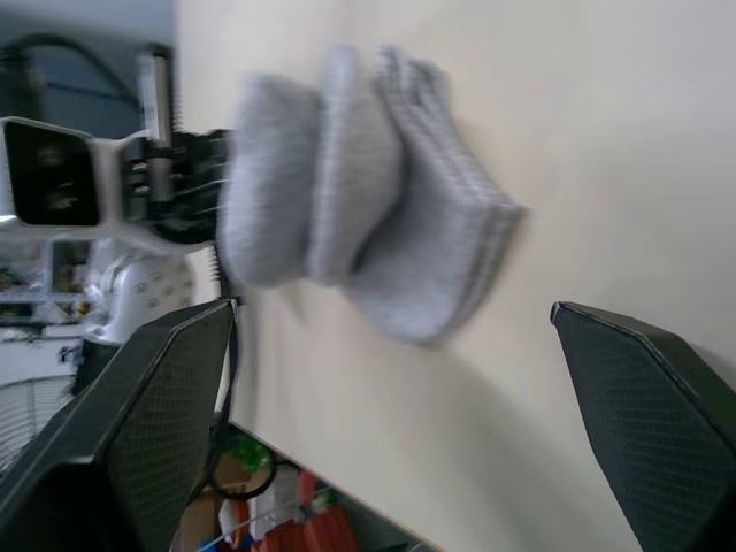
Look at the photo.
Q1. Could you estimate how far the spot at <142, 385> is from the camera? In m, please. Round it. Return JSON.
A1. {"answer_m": 0.06}

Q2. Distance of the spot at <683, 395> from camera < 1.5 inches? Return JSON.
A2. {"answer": false}

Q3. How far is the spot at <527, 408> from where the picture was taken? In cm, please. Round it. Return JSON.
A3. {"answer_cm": 12}

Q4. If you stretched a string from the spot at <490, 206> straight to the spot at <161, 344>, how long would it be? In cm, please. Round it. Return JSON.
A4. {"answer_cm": 9}

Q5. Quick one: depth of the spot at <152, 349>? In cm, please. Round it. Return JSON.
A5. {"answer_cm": 7}

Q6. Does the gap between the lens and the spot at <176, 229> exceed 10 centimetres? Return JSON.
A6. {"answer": true}

